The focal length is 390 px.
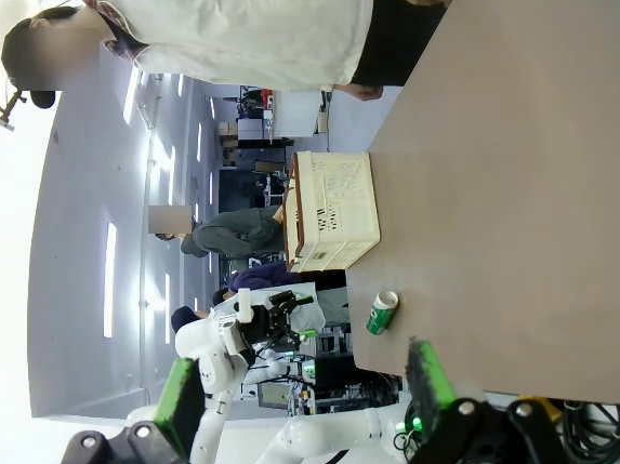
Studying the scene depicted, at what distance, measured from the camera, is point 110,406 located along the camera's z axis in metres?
2.87

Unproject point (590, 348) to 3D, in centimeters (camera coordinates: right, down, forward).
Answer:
(28.0, 11.3, 30.8)

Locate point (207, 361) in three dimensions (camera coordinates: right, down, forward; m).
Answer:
(-0.239, 0.300, 0.856)

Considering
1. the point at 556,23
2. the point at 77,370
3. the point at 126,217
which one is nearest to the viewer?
the point at 556,23

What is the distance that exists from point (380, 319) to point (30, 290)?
2156mm

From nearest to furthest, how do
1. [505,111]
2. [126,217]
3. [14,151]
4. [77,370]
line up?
1. [505,111]
2. [14,151]
3. [77,370]
4. [126,217]

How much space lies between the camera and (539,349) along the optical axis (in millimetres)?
390

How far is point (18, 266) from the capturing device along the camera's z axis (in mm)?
1901

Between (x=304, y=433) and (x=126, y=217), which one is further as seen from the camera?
(x=126, y=217)

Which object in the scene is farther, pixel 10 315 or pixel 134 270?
pixel 134 270

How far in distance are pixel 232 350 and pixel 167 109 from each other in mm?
4987

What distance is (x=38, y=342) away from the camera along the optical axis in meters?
1.96

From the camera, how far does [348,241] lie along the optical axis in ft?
3.19

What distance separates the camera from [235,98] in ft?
18.67

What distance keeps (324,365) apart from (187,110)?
439.6 centimetres

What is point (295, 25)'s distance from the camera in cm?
70.4

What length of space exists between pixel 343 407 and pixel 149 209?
99.76 inches

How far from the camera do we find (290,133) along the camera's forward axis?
18.837ft

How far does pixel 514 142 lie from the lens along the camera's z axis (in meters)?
0.43

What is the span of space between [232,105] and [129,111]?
2.19 meters

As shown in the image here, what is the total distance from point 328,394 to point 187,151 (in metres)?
3.91

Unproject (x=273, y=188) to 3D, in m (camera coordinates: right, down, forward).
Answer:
(-0.569, -0.672, 6.044)

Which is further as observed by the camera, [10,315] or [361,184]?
[10,315]
